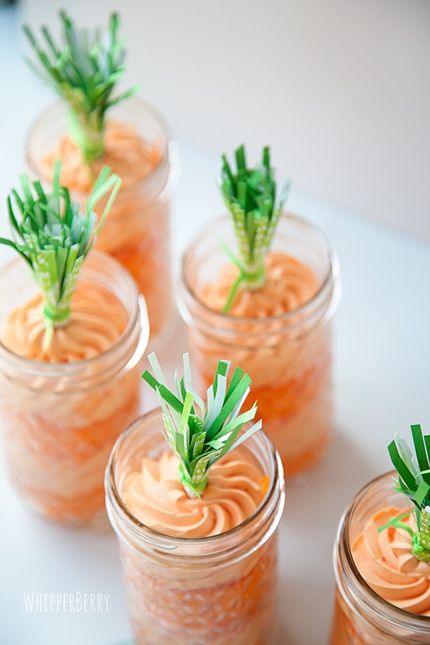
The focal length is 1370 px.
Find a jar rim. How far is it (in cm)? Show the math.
Position in the image: (180, 539)
Endpoints: (105, 488), (282, 507)
Apparent size = √((282 − 105)² + (507 − 488)²) = 178 px
Physical size ≈ 7.0 cm
Depth = focal length × physical size ÷ apparent size = 1370 × 7.0 ÷ 178 = 53.9 cm
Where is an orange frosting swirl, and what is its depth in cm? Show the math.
Position in the image: (194, 513)
Endpoints: (122, 500), (264, 491)
Apparent size = √((264 − 122)² + (500 − 491)²) = 142 px
Physical size ≈ 5.8 cm
Depth = focal length × physical size ÷ apparent size = 1370 × 5.8 ÷ 142 = 56.0 cm
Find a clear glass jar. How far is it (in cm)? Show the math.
Position in the image: (271, 339)
Endpoints: (229, 217), (312, 465)
Apparent size = √((312 − 229)² + (465 − 217)²) = 262 px
Physical size ≈ 12.0 cm
Depth = focal length × physical size ÷ apparent size = 1370 × 12.0 ÷ 262 = 62.7 cm
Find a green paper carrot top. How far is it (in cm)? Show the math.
Position in the image: (251, 216)
Endpoints: (227, 311), (244, 146)
Apparent size = √((244 − 227)² + (311 − 146)²) = 166 px
Physical size ≈ 7.3 cm
Depth = focal length × physical size ÷ apparent size = 1370 × 7.3 ÷ 166 = 60.2 cm
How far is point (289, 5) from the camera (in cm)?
71.5
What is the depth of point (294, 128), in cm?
76.7
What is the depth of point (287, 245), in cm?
66.2
